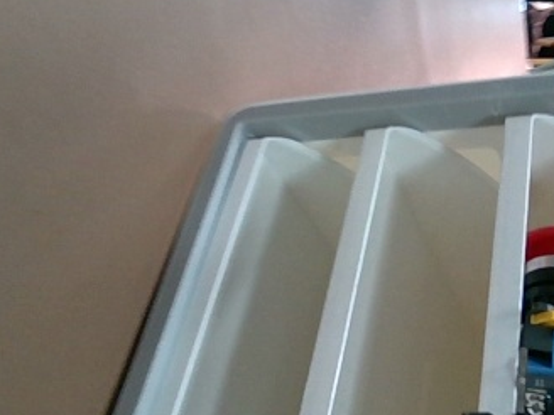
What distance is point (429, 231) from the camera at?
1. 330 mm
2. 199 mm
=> 1
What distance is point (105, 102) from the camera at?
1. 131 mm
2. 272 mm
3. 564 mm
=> 2
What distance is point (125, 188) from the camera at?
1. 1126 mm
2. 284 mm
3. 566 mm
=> 2
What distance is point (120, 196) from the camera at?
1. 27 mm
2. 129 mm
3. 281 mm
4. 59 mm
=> 3
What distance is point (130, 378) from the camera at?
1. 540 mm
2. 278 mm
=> 2
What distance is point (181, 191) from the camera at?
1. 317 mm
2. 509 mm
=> 1
